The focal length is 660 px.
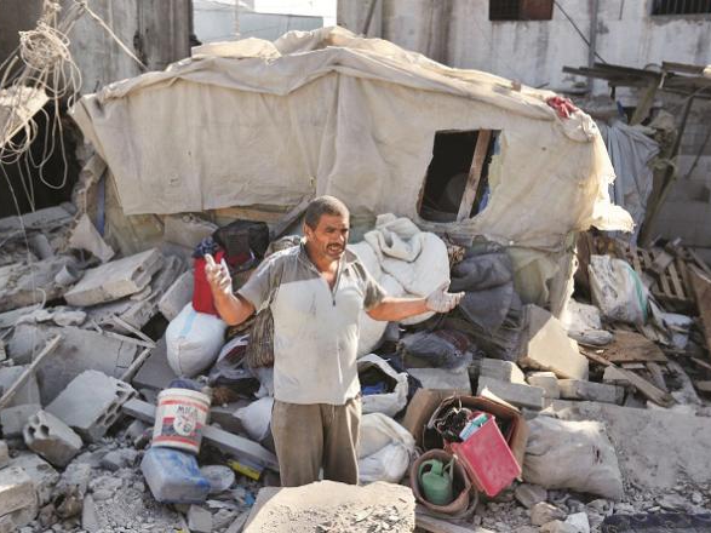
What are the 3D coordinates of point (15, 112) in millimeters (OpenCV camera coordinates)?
(-3202, -1454, 6247)

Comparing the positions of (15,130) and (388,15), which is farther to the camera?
(388,15)

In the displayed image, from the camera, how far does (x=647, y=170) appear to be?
34.1 feet

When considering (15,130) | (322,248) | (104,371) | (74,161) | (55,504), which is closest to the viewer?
(322,248)

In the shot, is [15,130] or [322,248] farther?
[15,130]

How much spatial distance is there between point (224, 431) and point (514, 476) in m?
1.89

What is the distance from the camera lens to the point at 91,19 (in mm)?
10645

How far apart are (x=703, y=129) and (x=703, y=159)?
64cm

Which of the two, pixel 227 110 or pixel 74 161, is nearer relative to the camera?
pixel 227 110

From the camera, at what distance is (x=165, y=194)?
6.73m

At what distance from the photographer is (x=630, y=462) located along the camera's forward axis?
455 centimetres

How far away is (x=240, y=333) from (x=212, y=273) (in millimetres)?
2706

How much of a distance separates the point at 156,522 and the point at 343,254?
79.5 inches

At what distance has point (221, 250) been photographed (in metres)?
6.07

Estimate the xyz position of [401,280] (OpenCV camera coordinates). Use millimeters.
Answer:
(391, 118, 5547)

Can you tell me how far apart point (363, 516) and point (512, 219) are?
3815 mm

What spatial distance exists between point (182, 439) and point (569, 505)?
2490 millimetres

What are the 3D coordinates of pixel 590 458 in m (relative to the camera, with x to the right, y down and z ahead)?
(1.53, 1.25, 4.22)

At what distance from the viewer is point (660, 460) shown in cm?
455

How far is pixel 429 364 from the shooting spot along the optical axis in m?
5.37

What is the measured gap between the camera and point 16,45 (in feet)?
35.4

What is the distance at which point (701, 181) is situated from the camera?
13.9 m

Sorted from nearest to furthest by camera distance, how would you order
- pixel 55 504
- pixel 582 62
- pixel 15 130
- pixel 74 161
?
pixel 55 504
pixel 15 130
pixel 74 161
pixel 582 62
